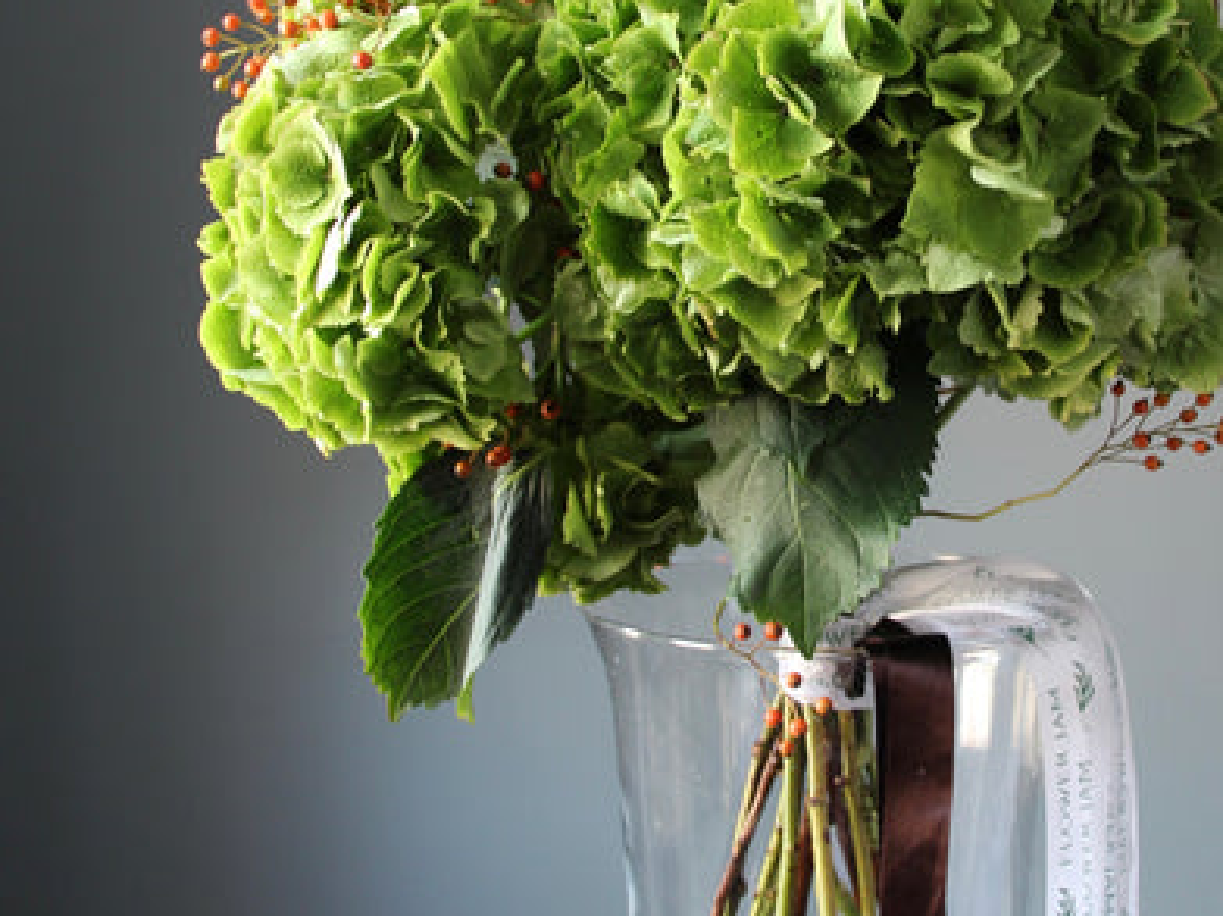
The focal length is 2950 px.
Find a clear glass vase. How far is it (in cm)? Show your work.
Pixel: (852, 801)
Opposite edges: (620, 770), (1133, 808)
Size in the image = √((1133 − 620)² + (808 − 770)²) = 514 px
Real size ≈ 17.0 cm
Depth = focal length × real size ÷ size in the image = 2950 × 17.0 ÷ 514 = 97.6 cm
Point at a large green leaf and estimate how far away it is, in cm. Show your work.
Pixel: (817, 498)
Opposite edges: (742, 604), (911, 370)
Size in the image = √((911 − 742)² + (604 − 370)²) = 289 px
Real size ≈ 8.8 cm
Depth = focal length × real size ÷ size in the image = 2950 × 8.8 ÷ 289 = 89.8 cm
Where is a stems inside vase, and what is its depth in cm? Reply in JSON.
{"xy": [802, 855], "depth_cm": 96.4}
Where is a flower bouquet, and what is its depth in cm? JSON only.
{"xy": [764, 107], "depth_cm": 85.7}
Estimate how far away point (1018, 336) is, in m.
0.87
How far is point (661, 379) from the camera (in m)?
0.90
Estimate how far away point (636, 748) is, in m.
0.99
